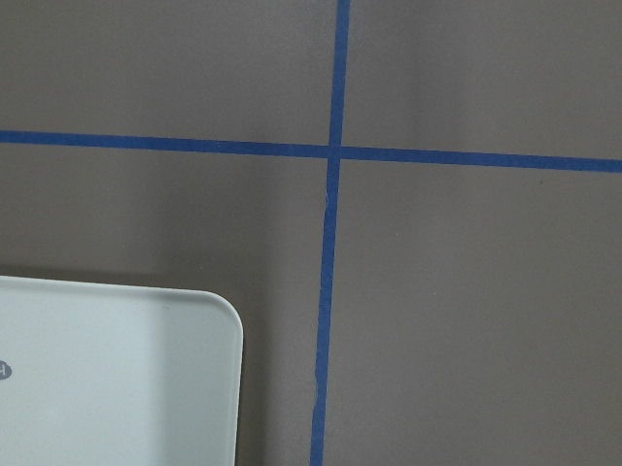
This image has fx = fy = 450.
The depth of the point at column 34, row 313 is 36.3 centimeters.
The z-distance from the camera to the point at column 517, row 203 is 35.5 centimeters.
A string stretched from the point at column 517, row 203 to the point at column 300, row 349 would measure 20.8 centimeters.
